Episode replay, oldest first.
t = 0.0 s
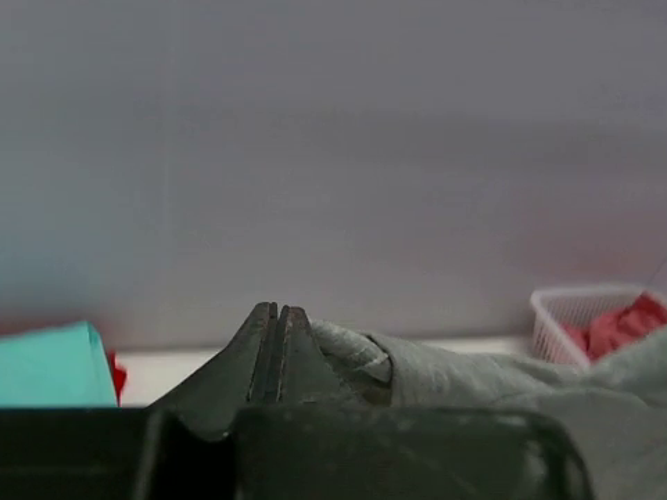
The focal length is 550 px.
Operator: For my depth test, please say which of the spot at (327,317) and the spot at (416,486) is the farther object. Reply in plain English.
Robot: That's the spot at (327,317).
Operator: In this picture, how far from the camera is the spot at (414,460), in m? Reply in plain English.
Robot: The camera is 0.033 m from the spot at (414,460).
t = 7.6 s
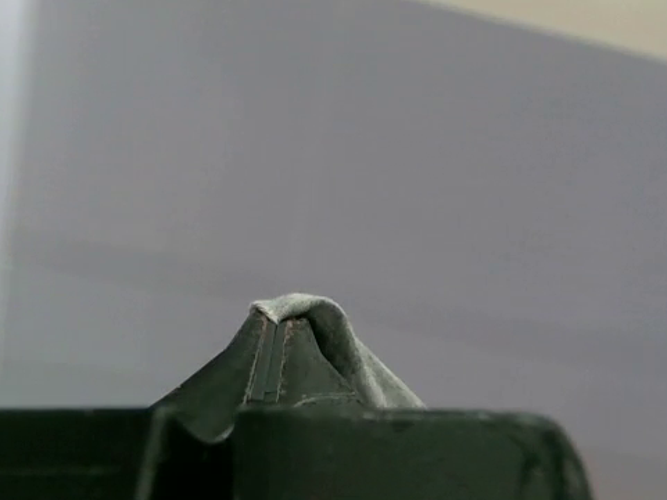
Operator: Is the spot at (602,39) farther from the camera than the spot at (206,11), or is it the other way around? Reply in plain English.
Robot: It would be the spot at (602,39).
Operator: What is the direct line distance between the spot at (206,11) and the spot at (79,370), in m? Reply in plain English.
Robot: My estimate is 0.521 m.
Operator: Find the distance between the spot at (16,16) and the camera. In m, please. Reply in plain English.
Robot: The depth is 0.592 m.
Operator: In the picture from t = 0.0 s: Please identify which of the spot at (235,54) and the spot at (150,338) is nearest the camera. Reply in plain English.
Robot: The spot at (235,54), I think.
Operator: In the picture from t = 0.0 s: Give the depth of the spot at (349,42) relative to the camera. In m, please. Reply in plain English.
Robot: Looks like 0.573 m.
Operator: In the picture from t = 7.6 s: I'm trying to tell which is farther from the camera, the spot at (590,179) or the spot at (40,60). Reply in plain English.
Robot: The spot at (590,179) lies farther out.
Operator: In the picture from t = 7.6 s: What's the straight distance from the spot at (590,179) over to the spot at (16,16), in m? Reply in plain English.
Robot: I get 0.757 m.
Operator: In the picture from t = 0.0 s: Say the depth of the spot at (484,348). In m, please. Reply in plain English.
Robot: 0.918 m or so.
